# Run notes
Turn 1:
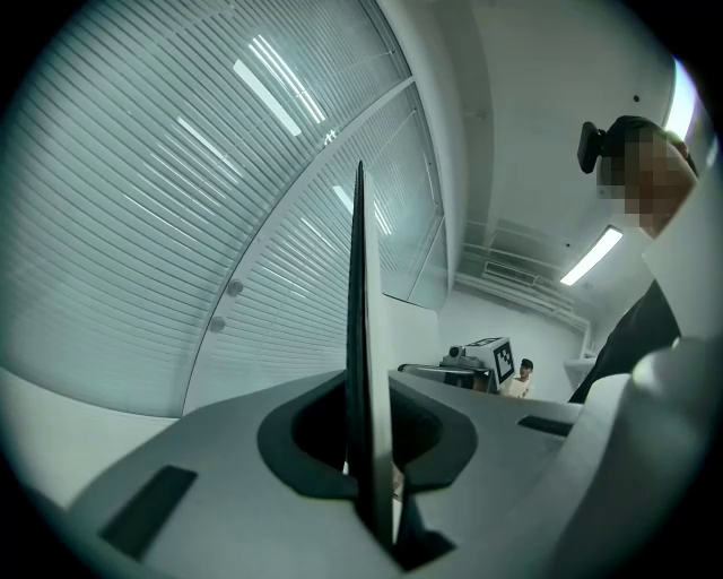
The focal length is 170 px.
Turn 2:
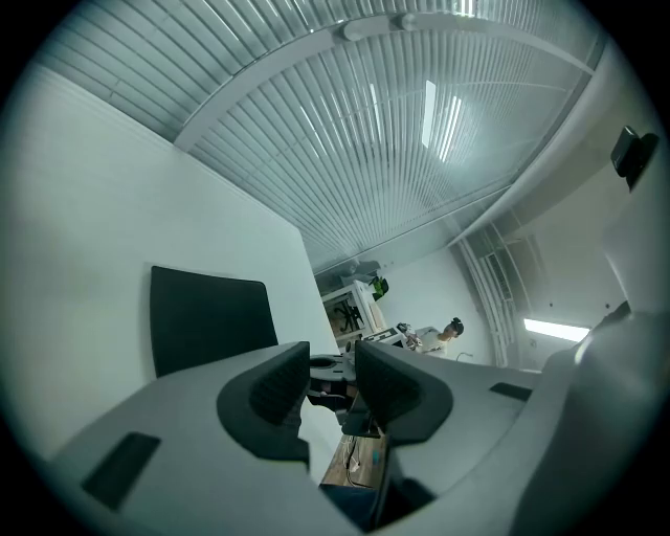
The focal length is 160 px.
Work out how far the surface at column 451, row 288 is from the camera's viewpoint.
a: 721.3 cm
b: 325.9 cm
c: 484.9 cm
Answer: b
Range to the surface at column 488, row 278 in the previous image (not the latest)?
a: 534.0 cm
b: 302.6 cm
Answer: b
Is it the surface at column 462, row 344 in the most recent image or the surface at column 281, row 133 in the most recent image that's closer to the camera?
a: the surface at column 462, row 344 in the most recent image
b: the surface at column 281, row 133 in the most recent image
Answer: b
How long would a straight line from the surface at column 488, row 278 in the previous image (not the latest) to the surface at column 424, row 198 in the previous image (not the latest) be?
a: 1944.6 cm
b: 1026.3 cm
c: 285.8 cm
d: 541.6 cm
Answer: c
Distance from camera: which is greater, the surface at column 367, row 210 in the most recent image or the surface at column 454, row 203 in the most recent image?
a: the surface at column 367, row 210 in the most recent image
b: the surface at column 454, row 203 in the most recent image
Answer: b
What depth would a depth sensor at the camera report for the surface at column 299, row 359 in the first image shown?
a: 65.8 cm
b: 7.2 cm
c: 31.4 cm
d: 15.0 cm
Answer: a
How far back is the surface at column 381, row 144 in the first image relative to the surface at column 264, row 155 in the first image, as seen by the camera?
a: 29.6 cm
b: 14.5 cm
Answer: a
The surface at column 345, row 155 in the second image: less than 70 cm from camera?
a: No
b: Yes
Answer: b
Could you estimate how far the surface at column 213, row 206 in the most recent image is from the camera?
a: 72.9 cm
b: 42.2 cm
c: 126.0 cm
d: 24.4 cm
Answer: d
